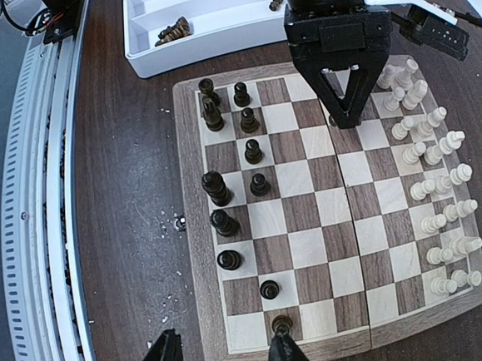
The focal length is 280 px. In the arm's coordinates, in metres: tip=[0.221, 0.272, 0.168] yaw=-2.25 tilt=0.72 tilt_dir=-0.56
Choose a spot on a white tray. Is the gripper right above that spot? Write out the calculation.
White tray: pixel (244, 10)
Where the gripper would land: (241, 305)
Offset right in the picture ≈ 0.019 m
Offset up in the picture ≈ 0.359 m
Picture right, in the arm's axes = (cos(yaw), sin(yaw)) = (cos(-2.25), sin(-2.25)) = (-0.628, -0.778)
Picture up, in the arm's axes = (-sin(yaw), cos(yaw)) = (0.778, -0.628)
Move = offset right · picture right + offset up · picture up = 0.019 · (-0.628, -0.778) + 0.359 · (0.778, -0.628) = (0.267, -0.240) m
Target = tip + move = (0.221, 0.272) + (0.267, -0.240) = (0.488, 0.032) m
Length of the move = √(0.267² + (-0.240)²) = 0.359 m
Lined up (within 0.02 m)? 0.359 ≥ 0.02, so no
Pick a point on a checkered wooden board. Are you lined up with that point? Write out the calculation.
Checkered wooden board: pixel (335, 234)
Where the gripper would land: (241, 305)
Offset right in the picture ≈ 0.080 m
Offset up in the picture ≈ 0.055 m
Picture right, in the arm's axes = (cos(yaw), sin(yaw)) = (cos(-2.25), sin(-2.25)) = (-0.628, -0.778)
Picture up, in the arm's axes = (-sin(yaw), cos(yaw)) = (0.778, -0.628)
Move = offset right · picture right + offset up · picture up = 0.080 · (-0.628, -0.778) + 0.055 · (0.778, -0.628) = (-0.007, -0.097) m
Target = tip + move = (0.221, 0.272) + (-0.007, -0.097) = (0.214, 0.175) m
Length of the move = √((-0.007)² + (-0.097)²) = 0.097 m
Lined up (within 0.02 m)? 0.097 ≥ 0.02, so no
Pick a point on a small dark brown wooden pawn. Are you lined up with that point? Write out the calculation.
Small dark brown wooden pawn: pixel (253, 153)
Where the gripper would land: (241, 305)
Offset right in the picture ≈ 0.014 m
Offset up in the picture ≈ 0.124 m
Picture right, in the arm's axes = (cos(yaw), sin(yaw)) = (cos(-2.25), sin(-2.25)) = (-0.628, -0.778)
Picture up, in the arm's axes = (-sin(yaw), cos(yaw)) = (0.778, -0.628)
Move = offset right · picture right + offset up · picture up = 0.014 · (-0.628, -0.778) + 0.124 · (0.778, -0.628) = (0.088, -0.089) m
Target = tip + move = (0.221, 0.272) + (0.088, -0.089) = (0.309, 0.183) m
Length of the move = √(0.088² + (-0.089)²) = 0.125 m
Lined up (within 0.02 m)? 0.125 ≥ 0.02, so no
